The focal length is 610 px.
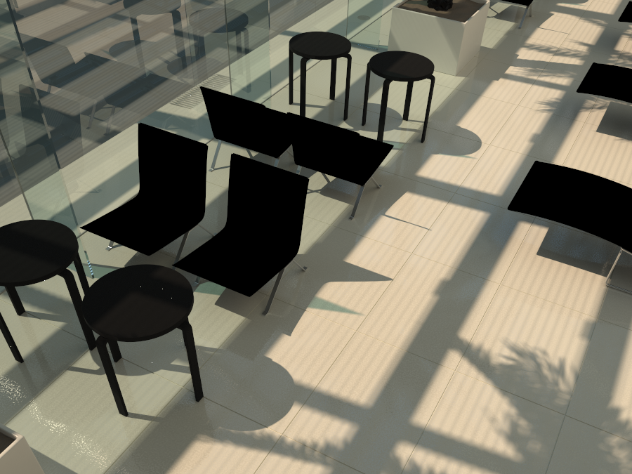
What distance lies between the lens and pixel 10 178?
4799mm

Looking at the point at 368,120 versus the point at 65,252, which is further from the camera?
the point at 368,120

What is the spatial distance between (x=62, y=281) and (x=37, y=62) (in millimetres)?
1640

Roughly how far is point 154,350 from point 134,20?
2.82 metres

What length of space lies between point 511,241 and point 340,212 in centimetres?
162

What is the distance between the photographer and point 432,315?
4.92 metres

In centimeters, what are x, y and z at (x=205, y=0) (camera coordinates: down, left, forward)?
(-219, 104, 632)

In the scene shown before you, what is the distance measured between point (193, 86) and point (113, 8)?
4.24 feet

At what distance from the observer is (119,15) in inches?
212

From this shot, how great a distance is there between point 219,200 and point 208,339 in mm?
1868

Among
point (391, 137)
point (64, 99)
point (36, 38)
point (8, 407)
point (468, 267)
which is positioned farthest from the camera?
point (391, 137)

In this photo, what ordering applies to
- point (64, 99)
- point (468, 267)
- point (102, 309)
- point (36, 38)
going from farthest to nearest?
point (468, 267) > point (64, 99) > point (36, 38) > point (102, 309)

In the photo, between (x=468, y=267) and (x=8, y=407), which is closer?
(x=8, y=407)

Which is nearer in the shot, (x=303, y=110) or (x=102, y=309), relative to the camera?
(x=102, y=309)

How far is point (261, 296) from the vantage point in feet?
16.5

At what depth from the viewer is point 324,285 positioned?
5.17m

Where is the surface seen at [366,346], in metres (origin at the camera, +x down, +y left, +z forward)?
(0.83, -0.38, 4.62)

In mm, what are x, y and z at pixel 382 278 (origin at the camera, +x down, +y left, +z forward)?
(354, -569, 5267)

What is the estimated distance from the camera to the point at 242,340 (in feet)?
15.2

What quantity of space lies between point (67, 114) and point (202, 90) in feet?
4.37

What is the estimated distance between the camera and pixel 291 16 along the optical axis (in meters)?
7.81

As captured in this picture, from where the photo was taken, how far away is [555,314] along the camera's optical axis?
4.98 metres

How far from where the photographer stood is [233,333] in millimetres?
4689
